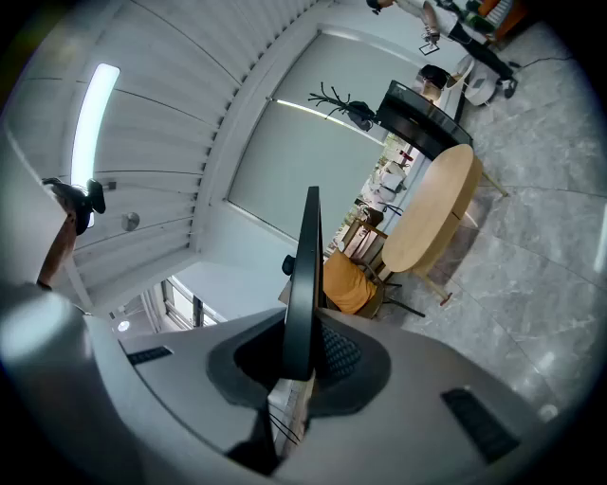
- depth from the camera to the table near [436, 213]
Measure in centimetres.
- Maybe 65.0 centimetres.
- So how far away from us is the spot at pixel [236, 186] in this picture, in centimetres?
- Roughly 204.6 centimetres from the viewpoint.
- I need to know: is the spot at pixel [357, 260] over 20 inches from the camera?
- Yep.
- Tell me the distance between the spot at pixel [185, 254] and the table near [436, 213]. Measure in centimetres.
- Somewhere around 319.9 centimetres.
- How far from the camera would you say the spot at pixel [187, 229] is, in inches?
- Estimated at 79.4 inches.
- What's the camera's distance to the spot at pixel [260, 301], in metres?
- Close to 2.330 metres.
